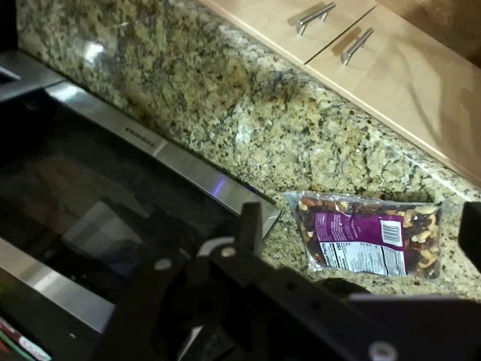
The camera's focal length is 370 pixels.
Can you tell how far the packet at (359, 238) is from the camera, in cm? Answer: That's 49 centimeters.
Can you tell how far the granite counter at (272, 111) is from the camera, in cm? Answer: I'd estimate 48 centimeters.
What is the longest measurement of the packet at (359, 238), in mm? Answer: Somewhere around 187 millimeters.
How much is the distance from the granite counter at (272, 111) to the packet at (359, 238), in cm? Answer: Roughly 21 centimeters.
